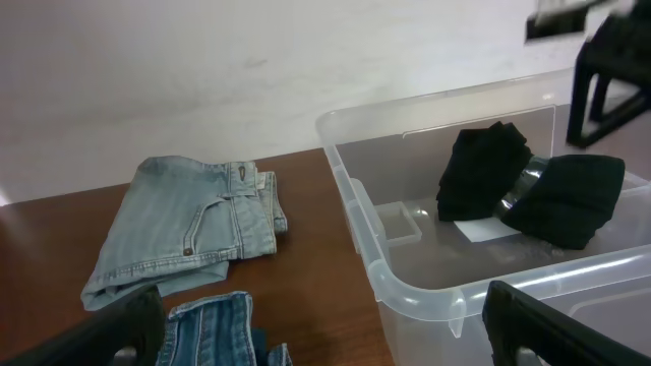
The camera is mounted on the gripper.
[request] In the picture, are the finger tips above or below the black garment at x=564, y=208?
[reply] below
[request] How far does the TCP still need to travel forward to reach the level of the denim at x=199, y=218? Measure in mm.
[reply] 265 millimetres
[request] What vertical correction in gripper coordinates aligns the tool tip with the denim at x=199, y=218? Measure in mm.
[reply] down: 138 millimetres
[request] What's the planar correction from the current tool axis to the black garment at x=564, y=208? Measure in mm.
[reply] right: 223 millimetres, down: 84 millimetres
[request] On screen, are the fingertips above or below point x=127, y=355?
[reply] above
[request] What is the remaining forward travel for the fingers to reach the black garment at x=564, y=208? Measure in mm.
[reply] 196 millimetres
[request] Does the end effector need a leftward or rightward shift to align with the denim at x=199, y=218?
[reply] left
